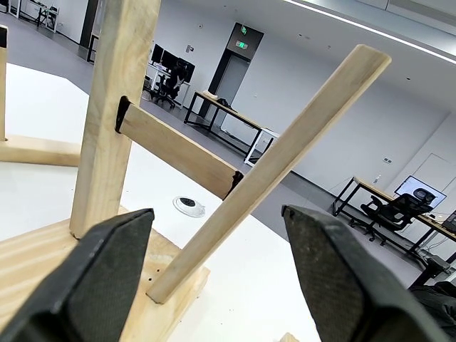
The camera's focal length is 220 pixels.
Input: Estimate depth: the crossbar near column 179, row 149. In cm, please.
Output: The crossbar near column 179, row 149 sits about 16.6 centimetres away.
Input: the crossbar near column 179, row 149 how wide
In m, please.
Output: Roughly 0.026 metres.
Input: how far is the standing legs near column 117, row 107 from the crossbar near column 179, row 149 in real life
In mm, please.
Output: Estimated: 59 millimetres.
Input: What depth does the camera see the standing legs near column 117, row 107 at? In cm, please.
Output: Approximately 17.1 centimetres.
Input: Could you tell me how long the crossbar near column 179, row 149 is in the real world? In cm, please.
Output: Best guess, 9.9 centimetres.
